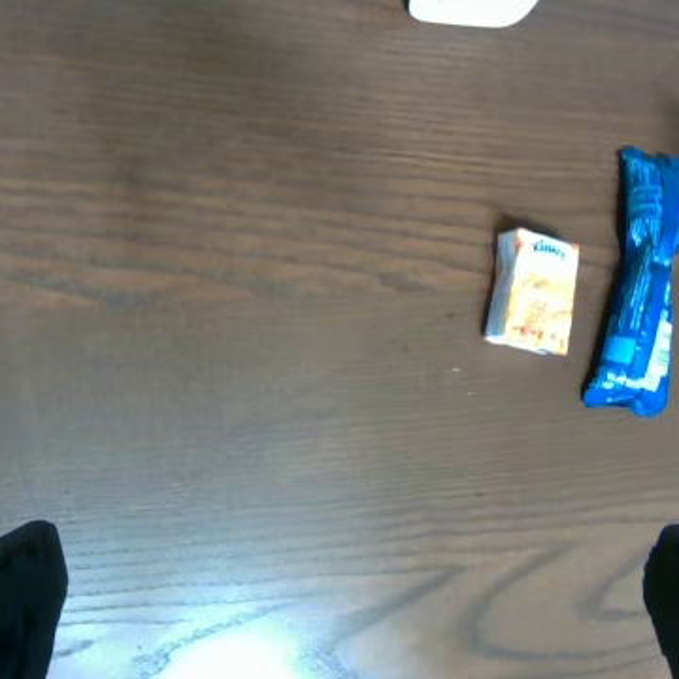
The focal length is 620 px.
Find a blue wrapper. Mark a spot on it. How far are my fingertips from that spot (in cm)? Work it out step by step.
Where the fingertips would meet: at (346, 557), depth: about 9.5 cm
Blue wrapper: at (630, 385), depth: about 42.8 cm
Forward = object depth - fingertip depth = 42.8 - 9.5 = 33.3 cm
Right of the fingertips: about 19.6 cm
Down from the fingertips: about -0.3 cm
Distance = sqrt(forward^2 + right^2 + down^2) = sqrt(33.3^2 + 19.6^2 + (-0.3)^2) = 38.6 cm
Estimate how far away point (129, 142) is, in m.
0.351
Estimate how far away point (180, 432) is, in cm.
34.9
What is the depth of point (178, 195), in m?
0.357
